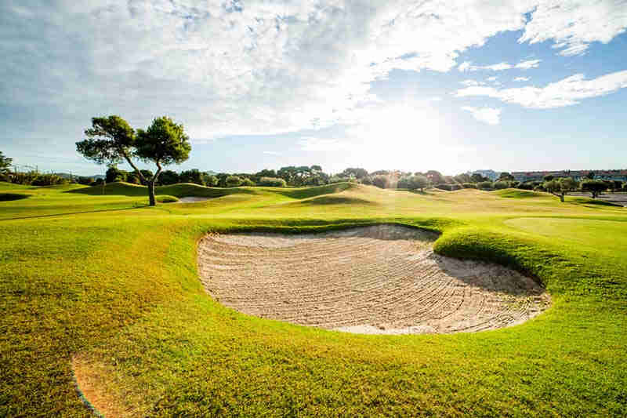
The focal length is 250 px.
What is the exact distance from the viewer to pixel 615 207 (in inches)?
1724

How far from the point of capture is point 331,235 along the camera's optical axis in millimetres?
19031

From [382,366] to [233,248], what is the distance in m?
12.1

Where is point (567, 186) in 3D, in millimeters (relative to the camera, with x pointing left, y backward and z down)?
(-70873, -70250, -6334)

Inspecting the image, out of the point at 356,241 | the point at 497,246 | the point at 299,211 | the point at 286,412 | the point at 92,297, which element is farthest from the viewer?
the point at 299,211

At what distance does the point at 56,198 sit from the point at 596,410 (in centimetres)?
4904

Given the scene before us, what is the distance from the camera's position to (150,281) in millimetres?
8961

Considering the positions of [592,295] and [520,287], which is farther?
[520,287]

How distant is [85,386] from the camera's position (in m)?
4.79

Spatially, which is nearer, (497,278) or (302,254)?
(497,278)

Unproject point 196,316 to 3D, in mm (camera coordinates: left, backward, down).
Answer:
(3459, -7441, 3170)

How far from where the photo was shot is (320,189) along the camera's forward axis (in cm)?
5453

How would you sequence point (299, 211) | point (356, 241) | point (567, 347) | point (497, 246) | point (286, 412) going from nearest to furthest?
point (286, 412) → point (567, 347) → point (497, 246) → point (356, 241) → point (299, 211)

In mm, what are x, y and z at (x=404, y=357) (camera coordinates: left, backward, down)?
(-2051, -5711, 3356)

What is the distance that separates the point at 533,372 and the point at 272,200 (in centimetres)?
4407

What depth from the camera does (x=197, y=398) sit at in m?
4.58

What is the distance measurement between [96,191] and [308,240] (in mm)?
60428

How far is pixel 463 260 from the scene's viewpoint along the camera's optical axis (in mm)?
13695

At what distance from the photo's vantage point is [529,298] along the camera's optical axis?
10008mm

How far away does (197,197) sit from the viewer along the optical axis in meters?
53.2

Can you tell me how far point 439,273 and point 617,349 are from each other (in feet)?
23.7

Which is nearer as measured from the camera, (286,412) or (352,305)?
(286,412)

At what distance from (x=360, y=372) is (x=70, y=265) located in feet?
34.4
